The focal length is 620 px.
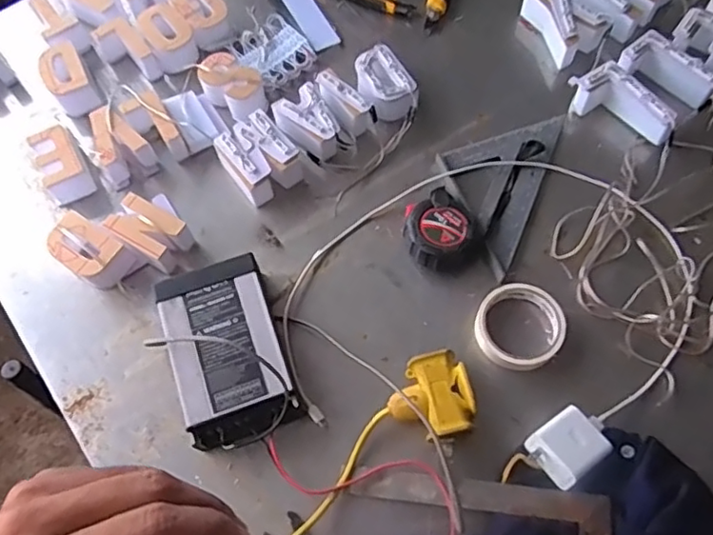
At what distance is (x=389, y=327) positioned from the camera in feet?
2.23

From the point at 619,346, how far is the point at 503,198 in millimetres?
213

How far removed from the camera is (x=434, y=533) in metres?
0.58

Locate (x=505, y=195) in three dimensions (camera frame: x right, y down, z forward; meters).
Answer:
(0.178, -0.086, 0.740)

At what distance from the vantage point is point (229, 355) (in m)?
0.62

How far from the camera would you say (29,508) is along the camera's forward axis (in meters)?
0.22

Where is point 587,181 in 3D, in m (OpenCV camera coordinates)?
(0.280, -0.104, 0.746)

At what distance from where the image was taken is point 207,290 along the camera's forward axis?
2.139 ft

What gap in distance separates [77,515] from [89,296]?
53.1 cm

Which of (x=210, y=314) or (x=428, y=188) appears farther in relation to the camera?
(x=428, y=188)

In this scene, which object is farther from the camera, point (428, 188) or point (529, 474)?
point (428, 188)

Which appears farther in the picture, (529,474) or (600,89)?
(600,89)

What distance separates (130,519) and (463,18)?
0.81 m

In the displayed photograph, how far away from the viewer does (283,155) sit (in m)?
0.73

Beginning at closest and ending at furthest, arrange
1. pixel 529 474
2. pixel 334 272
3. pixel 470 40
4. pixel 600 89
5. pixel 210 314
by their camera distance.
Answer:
pixel 529 474 < pixel 210 314 < pixel 334 272 < pixel 600 89 < pixel 470 40

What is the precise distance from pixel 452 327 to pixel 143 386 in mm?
338

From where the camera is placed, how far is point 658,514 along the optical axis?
54.5 centimetres

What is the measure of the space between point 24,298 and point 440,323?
47.9cm

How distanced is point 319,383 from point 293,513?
0.423 ft

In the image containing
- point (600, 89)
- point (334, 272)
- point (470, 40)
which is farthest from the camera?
point (470, 40)

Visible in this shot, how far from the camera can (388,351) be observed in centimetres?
66.9

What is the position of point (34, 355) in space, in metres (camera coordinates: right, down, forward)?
(-0.353, 0.097, 0.677)

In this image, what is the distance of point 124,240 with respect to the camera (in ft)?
2.22
